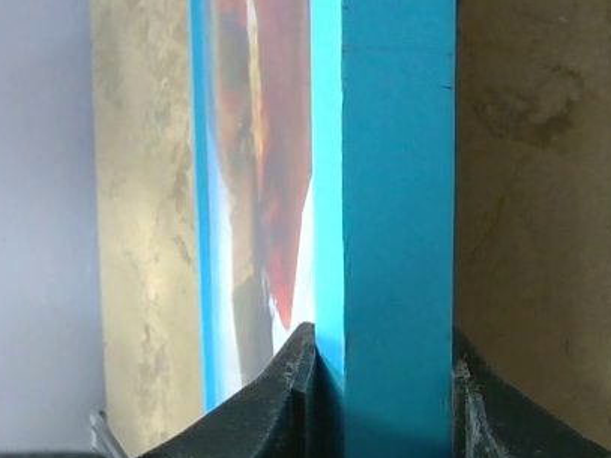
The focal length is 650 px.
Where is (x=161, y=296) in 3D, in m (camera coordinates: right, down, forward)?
(-0.121, 0.058, 0.573)

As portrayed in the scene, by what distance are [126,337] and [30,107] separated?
0.280 m

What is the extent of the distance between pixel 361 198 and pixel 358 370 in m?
0.027

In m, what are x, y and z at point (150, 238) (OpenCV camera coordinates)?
(-0.131, 0.009, 0.586)

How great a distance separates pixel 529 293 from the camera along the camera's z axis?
0.209m

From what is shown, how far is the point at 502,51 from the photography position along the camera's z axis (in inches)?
8.55

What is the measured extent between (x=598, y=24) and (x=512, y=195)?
0.060 meters

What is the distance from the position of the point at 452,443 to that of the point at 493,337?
0.430 feet

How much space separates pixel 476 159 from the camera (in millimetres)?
229

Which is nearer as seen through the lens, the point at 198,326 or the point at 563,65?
the point at 563,65

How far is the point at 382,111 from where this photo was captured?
0.339ft

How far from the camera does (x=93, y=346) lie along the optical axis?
82.7 centimetres

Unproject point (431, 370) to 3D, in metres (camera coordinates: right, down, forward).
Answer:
(0.021, 0.023, 0.103)

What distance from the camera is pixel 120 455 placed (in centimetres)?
72.5

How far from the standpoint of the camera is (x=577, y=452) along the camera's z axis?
0.238 feet

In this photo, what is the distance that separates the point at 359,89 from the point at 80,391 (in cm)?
80.8

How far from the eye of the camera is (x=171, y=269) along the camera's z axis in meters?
0.541

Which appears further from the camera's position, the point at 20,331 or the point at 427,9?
the point at 20,331

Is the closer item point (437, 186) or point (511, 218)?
point (437, 186)

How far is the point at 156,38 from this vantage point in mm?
543

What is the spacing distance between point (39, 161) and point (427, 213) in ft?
2.441

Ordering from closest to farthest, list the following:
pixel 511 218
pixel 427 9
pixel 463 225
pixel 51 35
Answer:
pixel 427 9 → pixel 511 218 → pixel 463 225 → pixel 51 35

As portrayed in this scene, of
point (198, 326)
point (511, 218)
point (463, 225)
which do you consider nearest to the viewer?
point (511, 218)
